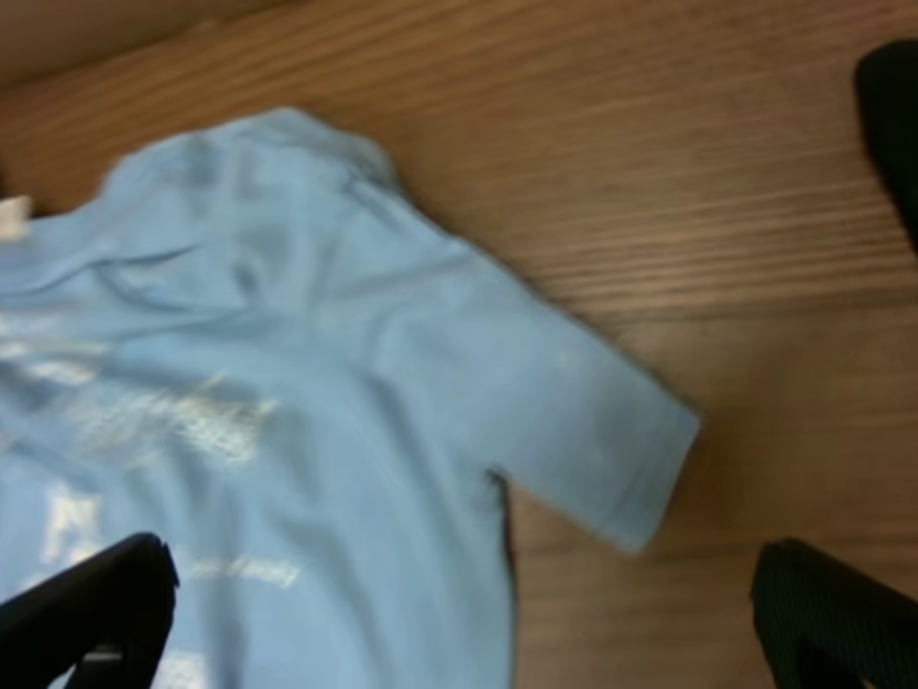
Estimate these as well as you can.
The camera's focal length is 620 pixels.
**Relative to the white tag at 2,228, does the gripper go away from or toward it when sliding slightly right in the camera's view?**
away from

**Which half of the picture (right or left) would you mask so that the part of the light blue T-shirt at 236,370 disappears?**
left

